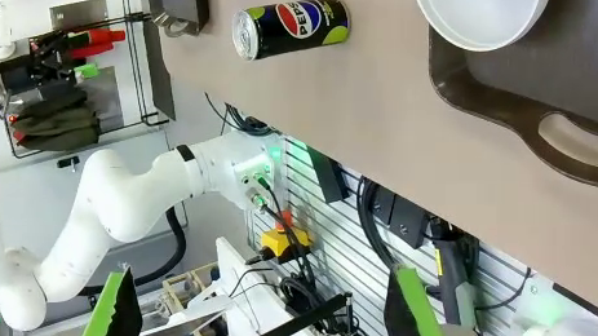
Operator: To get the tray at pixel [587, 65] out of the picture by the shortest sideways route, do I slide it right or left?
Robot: right
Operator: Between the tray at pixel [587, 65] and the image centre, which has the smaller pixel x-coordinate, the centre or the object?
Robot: the centre
